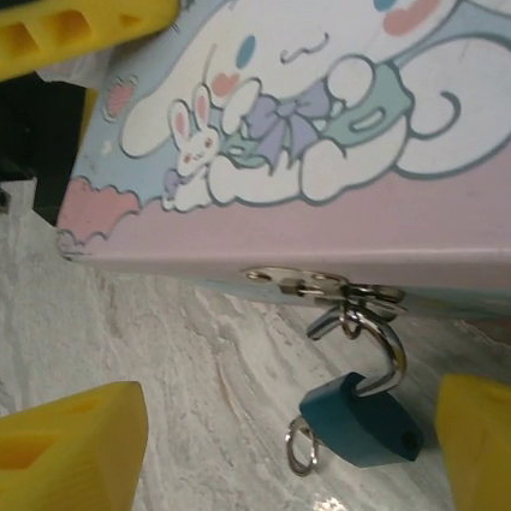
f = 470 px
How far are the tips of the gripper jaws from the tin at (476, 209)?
~2 inches
